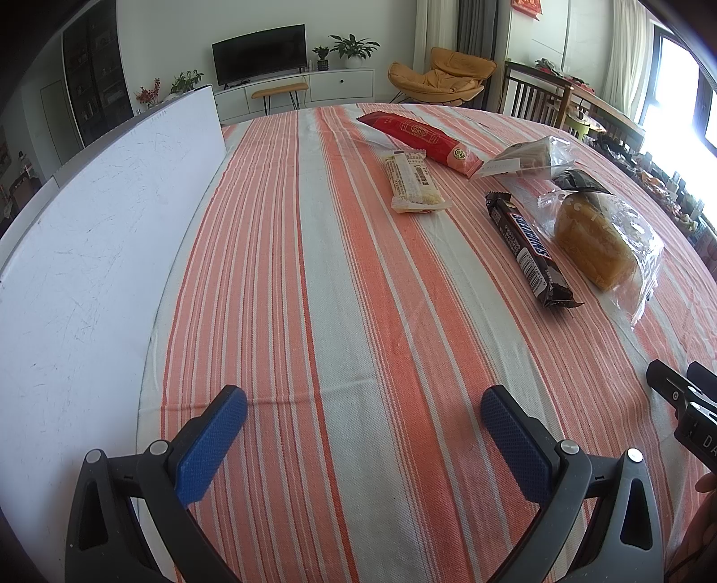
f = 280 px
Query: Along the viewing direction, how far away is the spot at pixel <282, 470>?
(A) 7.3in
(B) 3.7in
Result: B
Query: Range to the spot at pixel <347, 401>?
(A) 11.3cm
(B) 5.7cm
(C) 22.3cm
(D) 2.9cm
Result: A
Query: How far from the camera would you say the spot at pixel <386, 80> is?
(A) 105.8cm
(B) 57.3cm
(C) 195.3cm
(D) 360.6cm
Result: C
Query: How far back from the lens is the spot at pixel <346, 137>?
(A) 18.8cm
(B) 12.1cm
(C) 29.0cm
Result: C
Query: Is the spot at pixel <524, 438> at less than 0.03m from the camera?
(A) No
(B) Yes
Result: A
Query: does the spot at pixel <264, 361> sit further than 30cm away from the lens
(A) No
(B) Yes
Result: A
